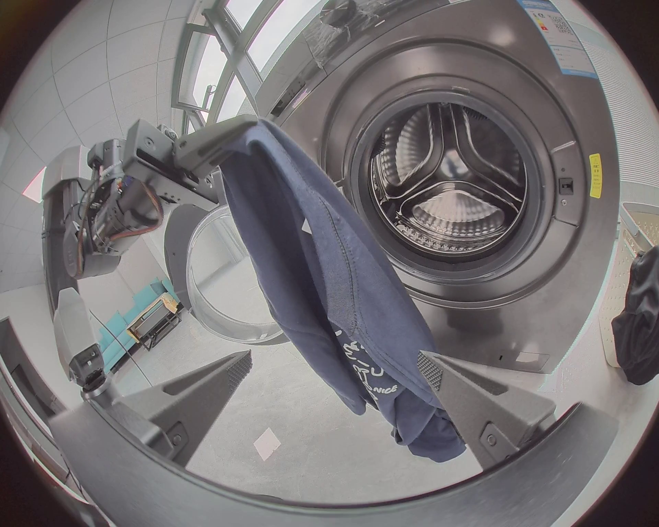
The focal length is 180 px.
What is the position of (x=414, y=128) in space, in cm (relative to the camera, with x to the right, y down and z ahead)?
(24.4, -38.8, 40.9)

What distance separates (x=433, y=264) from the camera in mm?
334

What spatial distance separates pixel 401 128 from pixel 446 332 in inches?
23.00

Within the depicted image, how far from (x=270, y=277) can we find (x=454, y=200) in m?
0.546

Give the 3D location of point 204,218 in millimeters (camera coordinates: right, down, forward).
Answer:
(-260, -91, 317)

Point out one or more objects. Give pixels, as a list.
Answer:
- shirt [322, 274]

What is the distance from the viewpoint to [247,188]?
0.444 feet

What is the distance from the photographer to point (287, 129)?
328mm

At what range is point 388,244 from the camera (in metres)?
0.366

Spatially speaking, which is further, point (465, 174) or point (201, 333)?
point (201, 333)

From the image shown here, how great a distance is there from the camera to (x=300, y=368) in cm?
64.6

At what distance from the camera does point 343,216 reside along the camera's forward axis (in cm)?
12.9

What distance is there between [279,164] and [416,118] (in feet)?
1.691

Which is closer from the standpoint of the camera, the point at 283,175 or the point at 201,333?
the point at 283,175

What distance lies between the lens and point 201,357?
108.0cm

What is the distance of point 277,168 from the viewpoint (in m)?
0.122

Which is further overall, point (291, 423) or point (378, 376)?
point (291, 423)

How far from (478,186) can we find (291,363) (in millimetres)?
904
